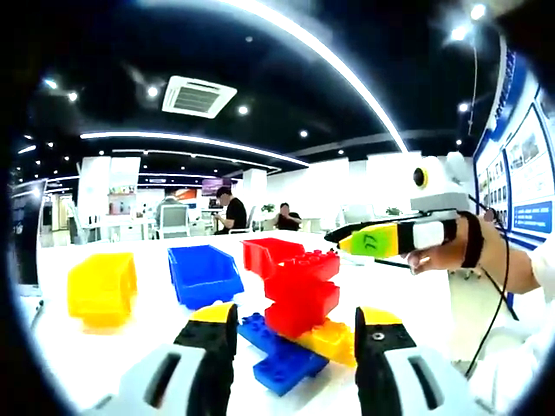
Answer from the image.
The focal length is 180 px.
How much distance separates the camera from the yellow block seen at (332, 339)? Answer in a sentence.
The estimated depth of the yellow block seen at (332, 339) from the camera is 4.7 in.

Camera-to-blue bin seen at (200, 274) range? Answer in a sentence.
The blue bin seen at (200, 274) appears at a camera distance of 14.5 in.

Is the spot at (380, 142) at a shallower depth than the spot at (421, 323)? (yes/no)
No.

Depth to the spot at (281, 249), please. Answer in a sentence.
Relative to the camera, the spot at (281, 249) sits at a depth of 20.0 in.

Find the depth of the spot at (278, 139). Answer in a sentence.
Seen from the camera, the spot at (278, 139) lies at a depth of 162.0 in.

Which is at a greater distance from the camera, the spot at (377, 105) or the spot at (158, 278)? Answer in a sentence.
Given the spot at (377, 105) and the spot at (158, 278), the farther one from the lens is the spot at (377, 105).

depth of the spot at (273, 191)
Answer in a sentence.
The distance from the camera to the spot at (273, 191) is 259.4 in.

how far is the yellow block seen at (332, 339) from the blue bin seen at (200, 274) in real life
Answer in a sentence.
The blue bin seen at (200, 274) and the yellow block seen at (332, 339) sit about 13.4 in from each other.

